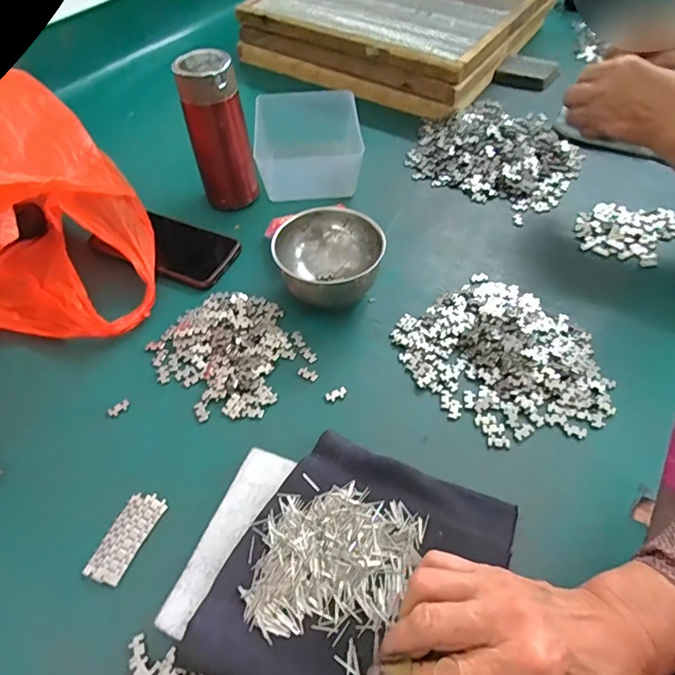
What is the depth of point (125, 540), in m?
0.366
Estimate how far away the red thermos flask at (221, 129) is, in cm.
56.2
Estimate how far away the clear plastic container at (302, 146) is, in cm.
63.2
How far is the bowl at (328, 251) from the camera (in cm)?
50.5
